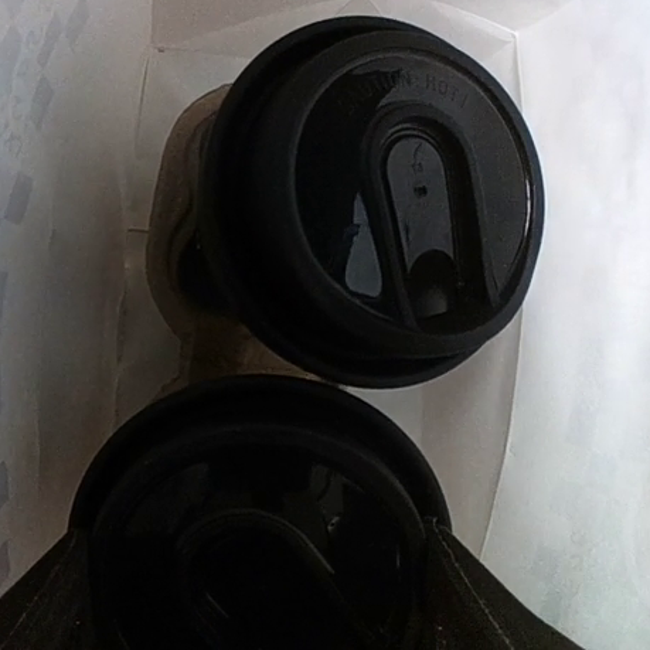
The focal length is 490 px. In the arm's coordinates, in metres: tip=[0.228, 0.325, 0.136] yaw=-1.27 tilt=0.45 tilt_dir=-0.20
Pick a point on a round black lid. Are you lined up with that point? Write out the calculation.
Round black lid: pixel (255, 509)
Going straight down, the gripper lands at: (255, 557)
Error right in the picture ≈ -0.003 m
Error up in the picture ≈ 0.019 m
Picture right, in the arm's axes = (cos(yaw), sin(yaw)) = (cos(-1.27), sin(-1.27)) = (0.296, -0.955)
Picture up, in the arm's axes = (-sin(yaw), cos(yaw)) = (0.955, 0.296)
Move = error right · picture right + error up · picture up = -0.003 · (0.296, -0.955) + 0.019 · (0.955, 0.296) = (0.017, 0.008) m
Target = tip + move = (0.228, 0.325) + (0.017, 0.008) = (0.245, 0.333) m
Distance to move = √(0.017² + 0.008²) = 0.019 m
Lined up (within 0.02 m)? 0.019 < 0.02, so yes
